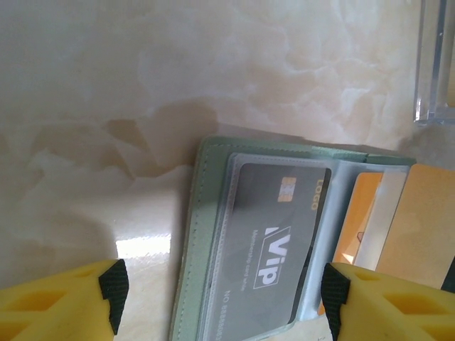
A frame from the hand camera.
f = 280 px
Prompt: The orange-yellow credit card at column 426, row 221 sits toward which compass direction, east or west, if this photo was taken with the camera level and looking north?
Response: East.

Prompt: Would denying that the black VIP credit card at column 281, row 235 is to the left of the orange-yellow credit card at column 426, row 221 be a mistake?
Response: Yes.

